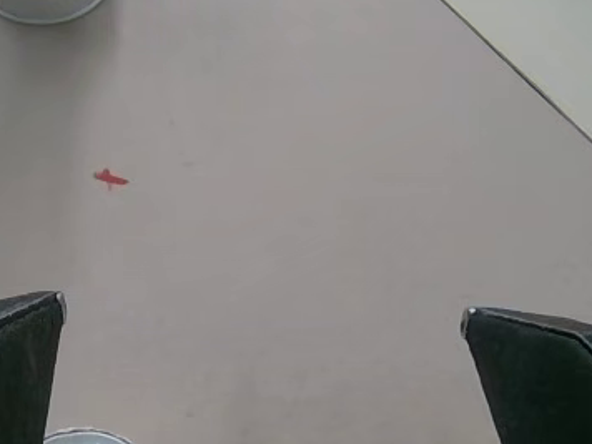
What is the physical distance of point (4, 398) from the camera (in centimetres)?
6.9

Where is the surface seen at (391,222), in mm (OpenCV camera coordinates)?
(42, 1, 304)

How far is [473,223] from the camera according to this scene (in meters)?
0.308

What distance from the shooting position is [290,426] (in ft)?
0.809

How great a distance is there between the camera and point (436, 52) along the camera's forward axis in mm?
371

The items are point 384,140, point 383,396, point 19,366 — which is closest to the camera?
point 19,366

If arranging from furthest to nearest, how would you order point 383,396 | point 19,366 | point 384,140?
point 384,140, point 383,396, point 19,366

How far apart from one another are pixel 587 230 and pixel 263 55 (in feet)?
0.589

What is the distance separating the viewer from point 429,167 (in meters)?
0.325

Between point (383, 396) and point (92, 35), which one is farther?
point (92, 35)

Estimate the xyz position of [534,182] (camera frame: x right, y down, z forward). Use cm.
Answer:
(11.1, -1.8, 32.6)

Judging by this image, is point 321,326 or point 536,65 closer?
point 321,326

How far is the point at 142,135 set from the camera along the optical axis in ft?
1.036

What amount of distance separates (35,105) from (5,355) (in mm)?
274

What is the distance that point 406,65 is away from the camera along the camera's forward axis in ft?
1.189

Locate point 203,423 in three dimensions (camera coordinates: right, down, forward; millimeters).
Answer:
(-35, 77, 243)

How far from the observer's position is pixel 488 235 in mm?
306

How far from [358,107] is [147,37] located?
4.63 inches

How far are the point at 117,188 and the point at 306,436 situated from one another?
0.456 ft

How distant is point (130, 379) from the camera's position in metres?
0.248

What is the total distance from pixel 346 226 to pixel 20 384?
23.2 cm

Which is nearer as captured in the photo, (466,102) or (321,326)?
(321,326)

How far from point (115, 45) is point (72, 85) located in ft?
0.115
